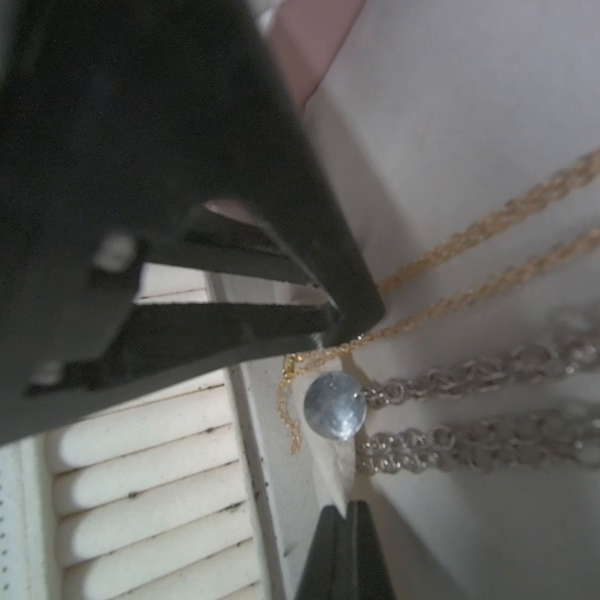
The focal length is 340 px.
Ignoring sideways offset, the round silver disc at (335,407) is ahead of the fingertips along the gripper's axis by 12 mm.
